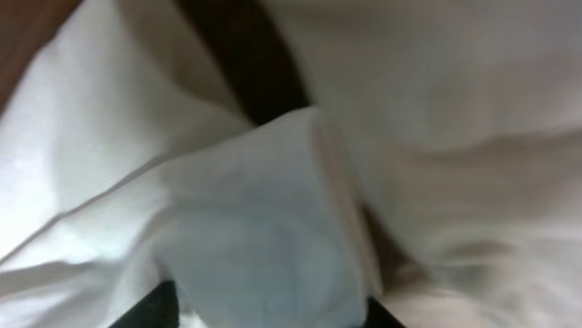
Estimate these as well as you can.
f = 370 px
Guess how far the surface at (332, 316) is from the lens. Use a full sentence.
The camera sees the surface at (332, 316) at a depth of 8.2 centimeters.
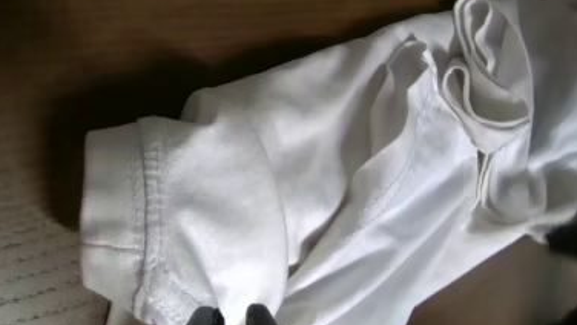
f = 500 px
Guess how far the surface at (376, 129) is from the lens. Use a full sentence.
The camera sees the surface at (376, 129) at a depth of 20.9 centimeters.
